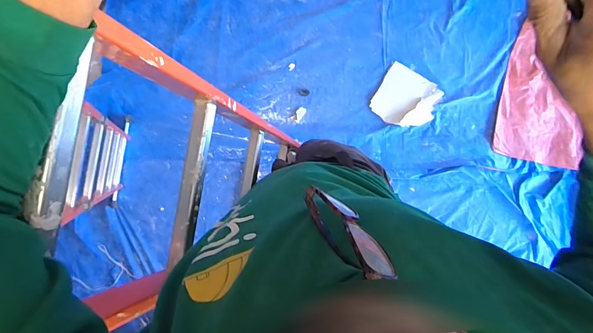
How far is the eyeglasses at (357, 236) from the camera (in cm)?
30.0
